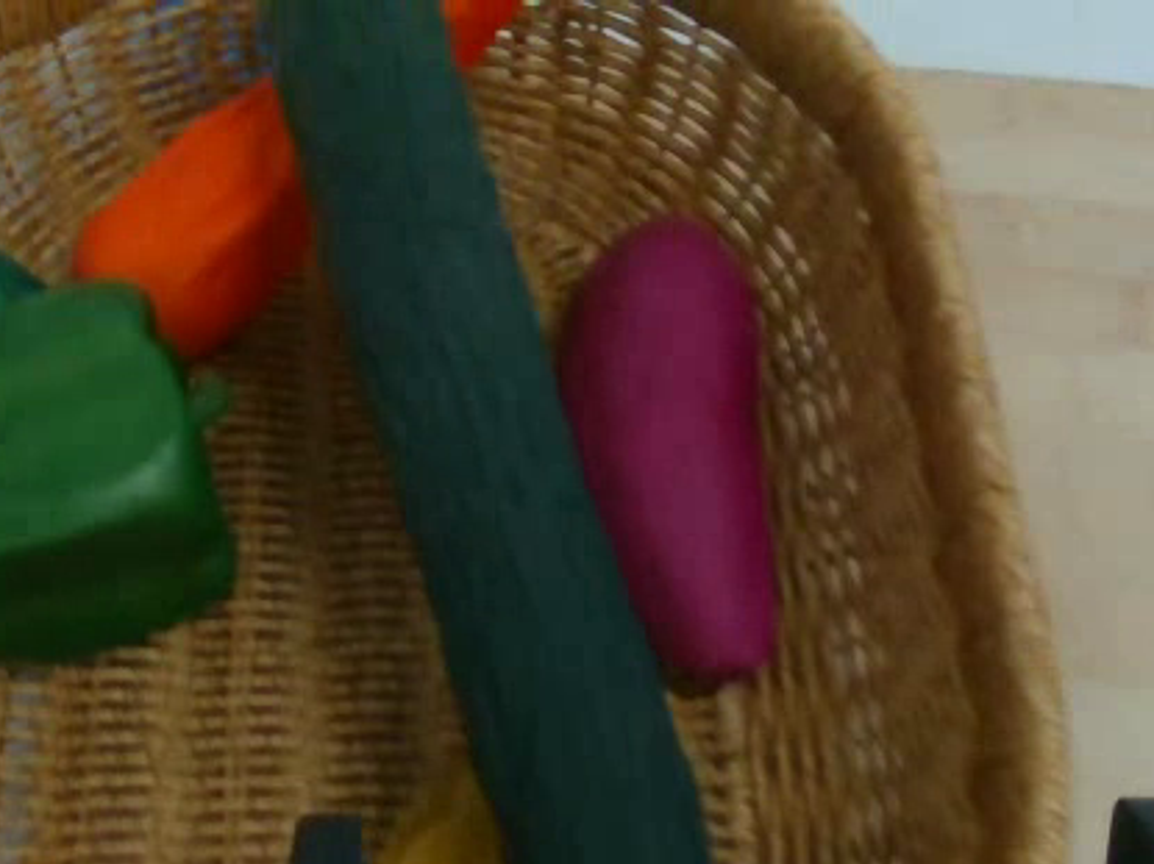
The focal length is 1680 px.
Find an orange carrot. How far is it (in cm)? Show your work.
Position in the image: (207, 229)
Opposite edges: (156, 159), (276, 287)
Apparent span = sqrt((276 - 156)**2 + (287 - 159)**2) = 175 px
True span ~ 4.1 cm
Depth = focal length * true span / apparent span = 1680 * 4.1 / 175 = 39.4 cm
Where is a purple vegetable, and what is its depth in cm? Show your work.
Position in the image: (663, 320)
Opposite edges: (652, 224), (680, 682)
Apparent span = sqrt((680 - 652)**2 + (682 - 224)**2) = 459 px
True span ~ 10.9 cm
Depth = focal length * true span / apparent span = 1680 * 10.9 / 459 = 39.9 cm
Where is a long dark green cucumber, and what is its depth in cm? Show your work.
Position in the image: (582, 765)
Opposite edges: (426, 578), (599, 523)
Apparent span = sqrt((599 - 426)**2 + (578 - 523)**2) = 182 px
True span ~ 3.1 cm
Depth = focal length * true span / apparent span = 1680 * 3.1 / 182 = 28.6 cm
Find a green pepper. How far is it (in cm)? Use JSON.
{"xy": [26, 493], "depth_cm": 35.2}
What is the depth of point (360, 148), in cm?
29.7
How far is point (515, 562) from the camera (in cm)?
27.7
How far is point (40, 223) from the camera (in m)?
0.444
